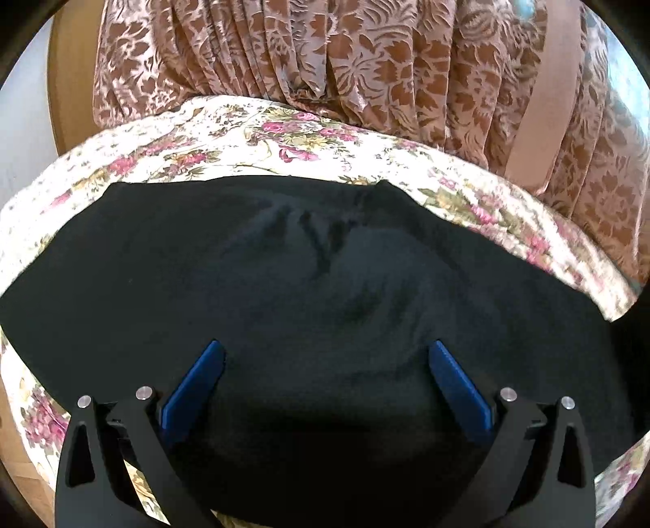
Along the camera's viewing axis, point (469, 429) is 6.4 cm out.
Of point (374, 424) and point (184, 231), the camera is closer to point (374, 424).
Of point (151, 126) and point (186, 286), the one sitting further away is point (151, 126).
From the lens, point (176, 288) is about 13.1 cm away.
